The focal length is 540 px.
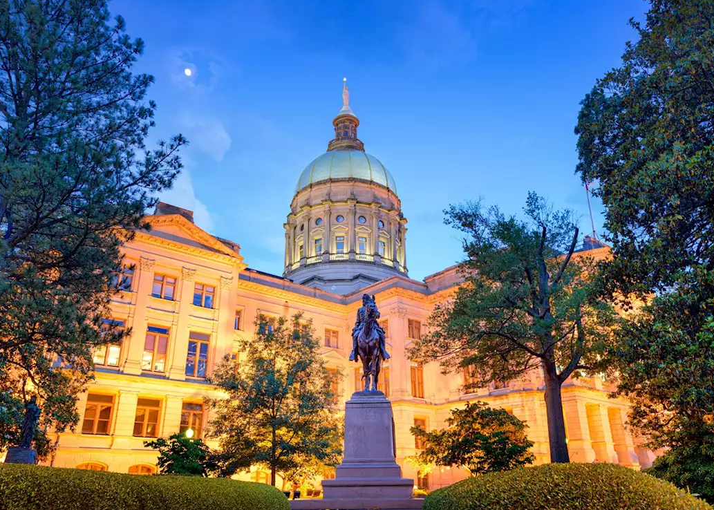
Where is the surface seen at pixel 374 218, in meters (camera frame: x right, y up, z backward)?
(2.27, 4.67, -67.86)

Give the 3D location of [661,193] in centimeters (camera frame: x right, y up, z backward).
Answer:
(659, 134, -1162)

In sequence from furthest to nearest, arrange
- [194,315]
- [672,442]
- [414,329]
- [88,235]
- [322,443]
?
[414,329]
[194,315]
[322,443]
[672,442]
[88,235]

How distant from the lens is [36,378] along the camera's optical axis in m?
20.8

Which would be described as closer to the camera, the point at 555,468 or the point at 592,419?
the point at 555,468

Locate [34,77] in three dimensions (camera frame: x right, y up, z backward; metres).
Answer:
(-8.44, 4.67, -14.10)

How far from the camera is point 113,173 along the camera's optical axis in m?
13.9

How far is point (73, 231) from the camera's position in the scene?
14.6 meters

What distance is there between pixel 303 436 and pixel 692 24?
22.9m

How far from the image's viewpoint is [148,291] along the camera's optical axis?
126ft

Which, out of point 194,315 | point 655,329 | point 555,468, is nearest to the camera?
point 555,468

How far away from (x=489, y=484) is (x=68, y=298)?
1265 cm

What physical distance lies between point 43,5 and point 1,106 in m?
3.22

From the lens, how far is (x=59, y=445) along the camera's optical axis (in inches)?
1218

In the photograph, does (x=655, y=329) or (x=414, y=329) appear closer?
(x=655, y=329)

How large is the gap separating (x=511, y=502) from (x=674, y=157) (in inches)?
312

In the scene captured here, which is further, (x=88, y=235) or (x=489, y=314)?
(x=489, y=314)

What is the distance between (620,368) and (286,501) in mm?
14046

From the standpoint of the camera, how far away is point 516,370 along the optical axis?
25.3m

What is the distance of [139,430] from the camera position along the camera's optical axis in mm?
35478

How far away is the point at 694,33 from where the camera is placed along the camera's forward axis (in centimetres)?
1336

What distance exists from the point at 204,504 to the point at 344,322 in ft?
142

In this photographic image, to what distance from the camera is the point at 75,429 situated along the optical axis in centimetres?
3182
